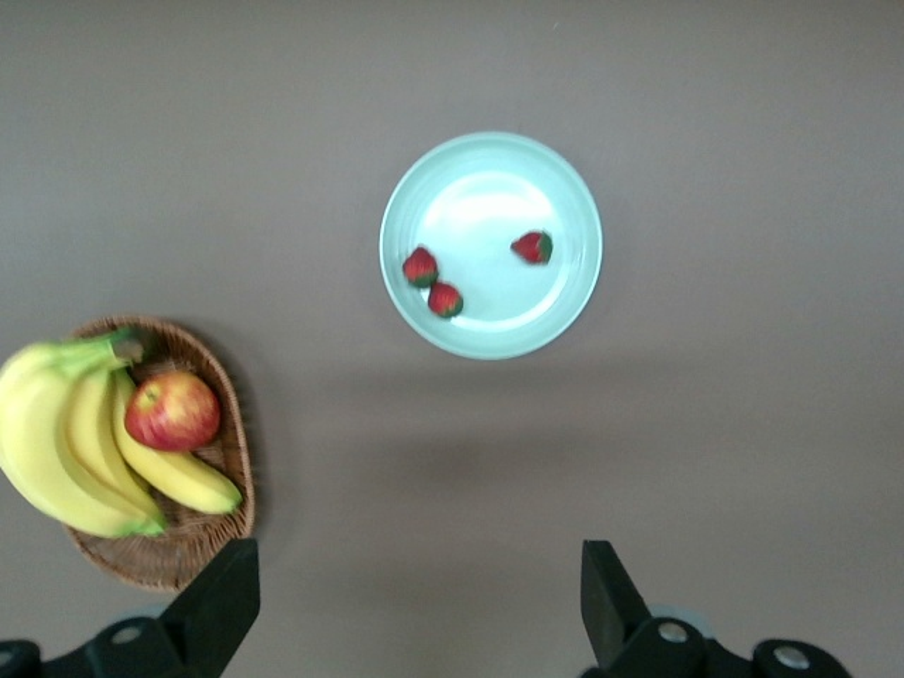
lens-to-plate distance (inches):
19.6
